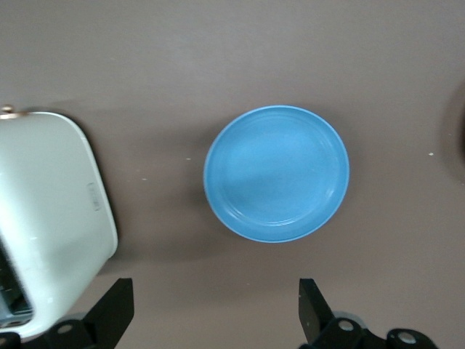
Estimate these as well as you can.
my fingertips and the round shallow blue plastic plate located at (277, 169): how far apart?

10.2 in

